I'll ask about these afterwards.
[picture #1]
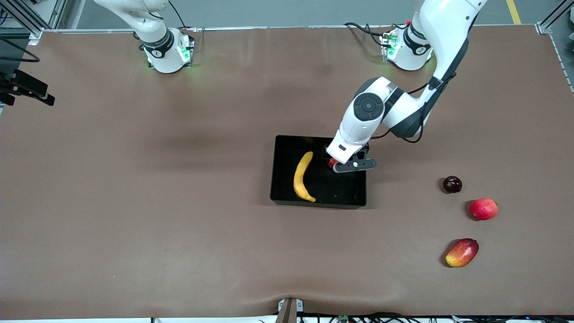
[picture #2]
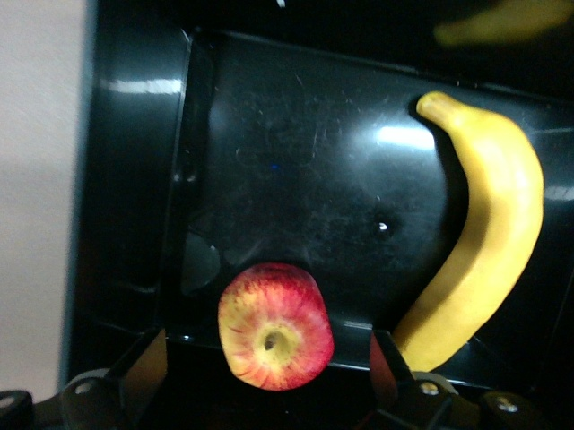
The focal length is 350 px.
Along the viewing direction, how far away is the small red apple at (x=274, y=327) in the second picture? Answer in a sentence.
It's 7.4 inches away.

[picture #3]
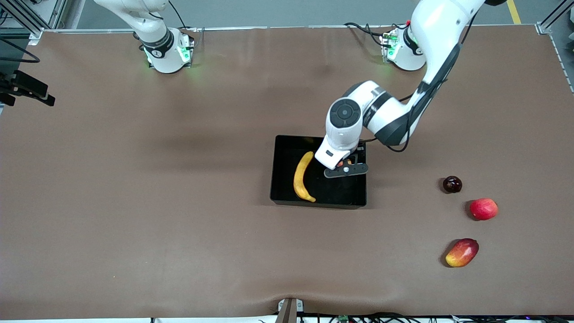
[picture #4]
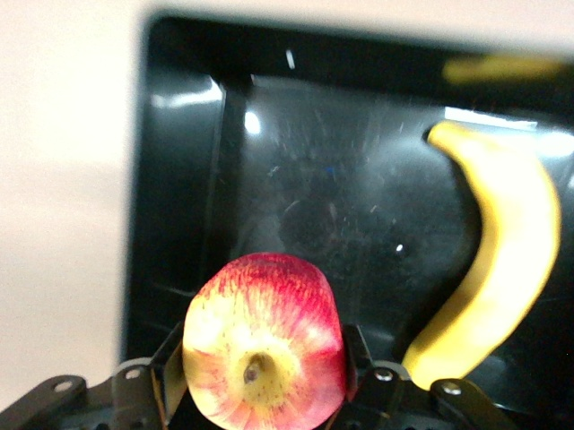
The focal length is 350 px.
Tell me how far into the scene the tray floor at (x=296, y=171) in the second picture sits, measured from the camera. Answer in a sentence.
The tray floor at (x=296, y=171) in the second picture sits about 9.4 inches away.

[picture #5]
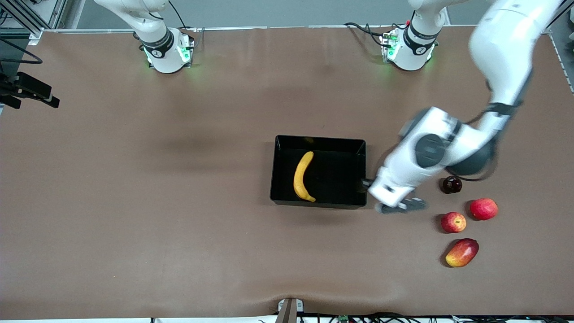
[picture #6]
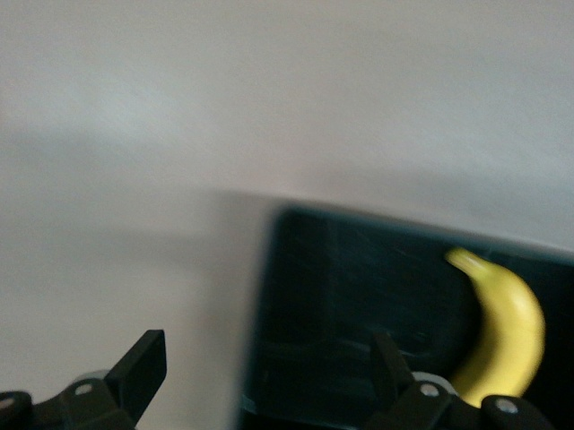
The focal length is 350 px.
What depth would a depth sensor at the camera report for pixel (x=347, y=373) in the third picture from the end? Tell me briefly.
Looks like 5.3 inches.

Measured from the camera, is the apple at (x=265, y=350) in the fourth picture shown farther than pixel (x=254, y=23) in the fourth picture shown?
No

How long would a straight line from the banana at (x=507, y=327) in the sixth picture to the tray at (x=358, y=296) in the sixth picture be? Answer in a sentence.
It comes to 5.0 inches.

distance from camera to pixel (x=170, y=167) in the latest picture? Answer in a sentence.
Pixel (x=170, y=167) in the latest picture sits about 11.9 inches away.

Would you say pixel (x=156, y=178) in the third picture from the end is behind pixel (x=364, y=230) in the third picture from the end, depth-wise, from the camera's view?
No

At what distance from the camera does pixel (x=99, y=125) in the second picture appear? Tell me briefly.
5.7 inches from the camera.

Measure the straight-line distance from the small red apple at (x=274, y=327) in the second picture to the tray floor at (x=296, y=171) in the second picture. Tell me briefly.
Roughly 4.1 inches.

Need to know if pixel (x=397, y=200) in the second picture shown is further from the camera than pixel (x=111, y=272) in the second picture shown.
Yes

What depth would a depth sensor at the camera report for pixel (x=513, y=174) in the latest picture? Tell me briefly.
About 11.9 inches from the camera.

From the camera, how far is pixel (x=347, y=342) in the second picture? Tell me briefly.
Close to 10.3 inches.

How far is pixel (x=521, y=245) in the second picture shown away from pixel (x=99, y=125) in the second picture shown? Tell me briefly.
Somewhere around 9.2 inches.

